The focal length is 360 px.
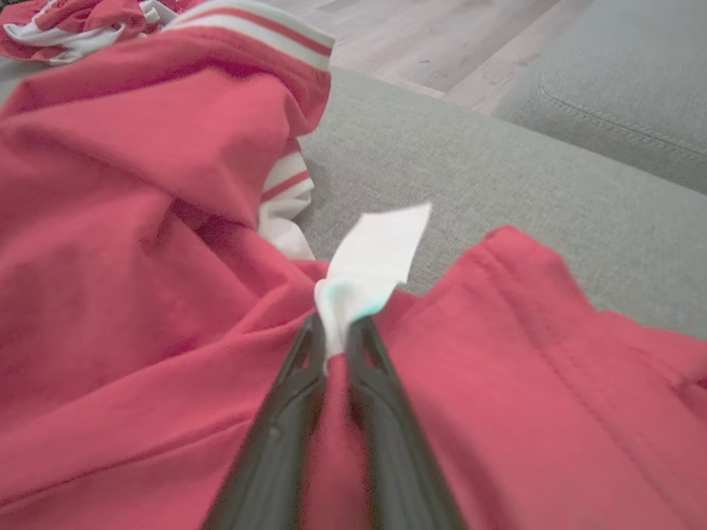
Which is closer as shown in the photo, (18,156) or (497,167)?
(18,156)

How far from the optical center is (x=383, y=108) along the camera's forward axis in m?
0.253

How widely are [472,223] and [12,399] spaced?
176 mm

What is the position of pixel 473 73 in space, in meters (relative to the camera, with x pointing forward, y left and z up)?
(1.146, -0.359, 0.574)

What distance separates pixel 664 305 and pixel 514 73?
122.5cm

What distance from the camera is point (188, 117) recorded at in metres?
0.107

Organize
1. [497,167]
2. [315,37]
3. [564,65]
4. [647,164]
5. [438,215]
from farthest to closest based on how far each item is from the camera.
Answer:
1. [564,65]
2. [647,164]
3. [497,167]
4. [438,215]
5. [315,37]

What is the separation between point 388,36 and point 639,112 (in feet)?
3.899

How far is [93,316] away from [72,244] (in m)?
0.018

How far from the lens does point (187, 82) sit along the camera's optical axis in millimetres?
116

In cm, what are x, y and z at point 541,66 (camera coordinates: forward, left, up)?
(40.9, -20.0, 21.1)

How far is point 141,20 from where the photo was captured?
1.008ft

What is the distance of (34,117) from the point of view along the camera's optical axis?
0.090m

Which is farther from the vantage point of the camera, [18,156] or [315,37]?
[315,37]

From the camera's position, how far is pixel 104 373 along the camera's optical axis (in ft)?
0.287

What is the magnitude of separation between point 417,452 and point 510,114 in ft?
1.386

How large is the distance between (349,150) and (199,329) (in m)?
0.144

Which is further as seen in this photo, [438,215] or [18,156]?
[438,215]

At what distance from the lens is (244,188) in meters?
0.109

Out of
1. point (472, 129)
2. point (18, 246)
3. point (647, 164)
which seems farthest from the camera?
point (647, 164)

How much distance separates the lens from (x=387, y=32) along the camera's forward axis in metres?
1.335

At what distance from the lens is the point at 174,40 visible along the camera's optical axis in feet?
0.383

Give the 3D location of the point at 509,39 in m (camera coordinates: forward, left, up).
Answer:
(1.324, -0.538, 0.778)
